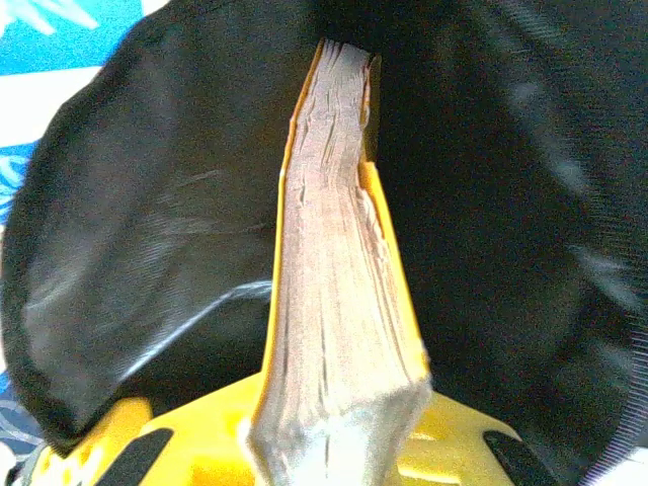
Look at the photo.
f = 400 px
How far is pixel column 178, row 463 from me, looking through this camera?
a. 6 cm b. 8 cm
a
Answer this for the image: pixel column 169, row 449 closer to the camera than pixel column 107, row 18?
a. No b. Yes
b
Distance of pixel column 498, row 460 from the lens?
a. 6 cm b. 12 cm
a
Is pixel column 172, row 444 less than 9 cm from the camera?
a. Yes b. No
a
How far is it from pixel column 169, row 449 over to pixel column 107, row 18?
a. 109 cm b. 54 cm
b
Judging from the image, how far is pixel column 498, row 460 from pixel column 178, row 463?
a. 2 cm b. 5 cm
b
